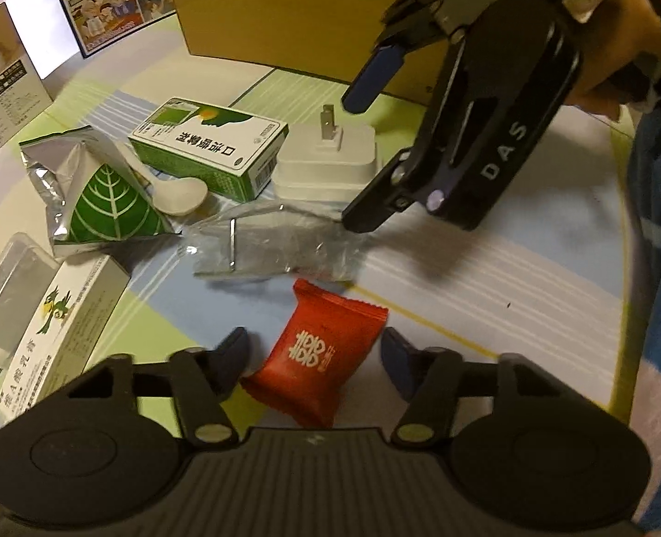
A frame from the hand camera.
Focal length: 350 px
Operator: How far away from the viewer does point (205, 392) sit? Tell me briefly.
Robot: Somewhere near 3.0 inches.
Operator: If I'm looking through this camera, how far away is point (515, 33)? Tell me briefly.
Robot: The camera is 2.7 inches from point (515, 33).
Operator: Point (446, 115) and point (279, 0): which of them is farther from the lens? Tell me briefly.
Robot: Point (279, 0) is farther.
